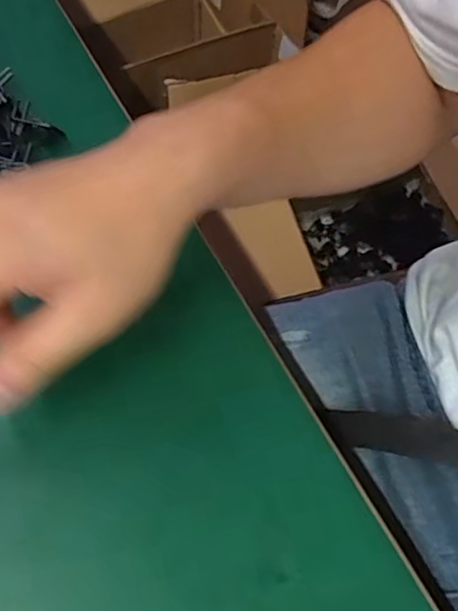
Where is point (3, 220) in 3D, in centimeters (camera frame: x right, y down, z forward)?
(-9.5, -3.6, 22.4)

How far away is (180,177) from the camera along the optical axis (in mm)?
255

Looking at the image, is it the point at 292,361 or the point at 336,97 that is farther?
the point at 292,361

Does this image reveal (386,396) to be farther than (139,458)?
Yes

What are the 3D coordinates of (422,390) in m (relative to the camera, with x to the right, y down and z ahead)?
(0.124, 0.056, 0.406)

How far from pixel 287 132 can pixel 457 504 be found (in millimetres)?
243

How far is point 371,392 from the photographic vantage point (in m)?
0.43

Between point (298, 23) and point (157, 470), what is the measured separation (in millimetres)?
1263

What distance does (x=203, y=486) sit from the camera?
0.30 metres

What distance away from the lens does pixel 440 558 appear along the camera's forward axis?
0.37 meters

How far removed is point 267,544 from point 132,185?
188mm

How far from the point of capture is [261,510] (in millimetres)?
301

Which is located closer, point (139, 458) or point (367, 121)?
point (139, 458)

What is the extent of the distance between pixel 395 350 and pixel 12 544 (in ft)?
0.97

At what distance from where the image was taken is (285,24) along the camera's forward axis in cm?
130.4

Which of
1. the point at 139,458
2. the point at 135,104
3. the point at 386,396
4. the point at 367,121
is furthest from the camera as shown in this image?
the point at 135,104

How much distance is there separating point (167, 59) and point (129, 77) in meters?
0.07

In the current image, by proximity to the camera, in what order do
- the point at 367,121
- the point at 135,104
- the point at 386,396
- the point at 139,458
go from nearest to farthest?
the point at 139,458
the point at 367,121
the point at 386,396
the point at 135,104

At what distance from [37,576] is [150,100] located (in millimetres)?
857

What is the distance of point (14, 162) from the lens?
37.2cm

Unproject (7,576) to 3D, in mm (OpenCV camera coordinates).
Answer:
(-107, 131, 261)

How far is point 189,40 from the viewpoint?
1289 millimetres

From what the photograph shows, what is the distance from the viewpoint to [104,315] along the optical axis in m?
0.25
